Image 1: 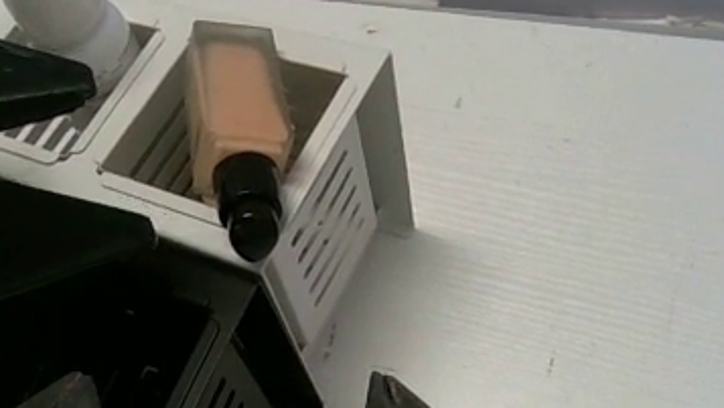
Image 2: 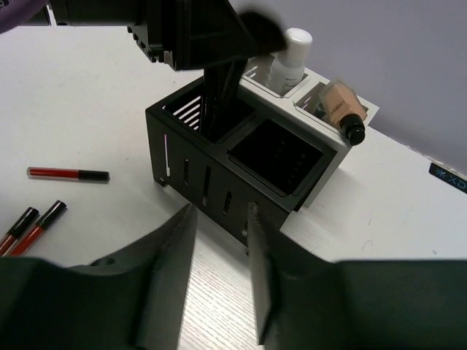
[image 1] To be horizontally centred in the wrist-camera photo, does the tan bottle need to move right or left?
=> right
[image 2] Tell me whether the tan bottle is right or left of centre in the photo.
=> right
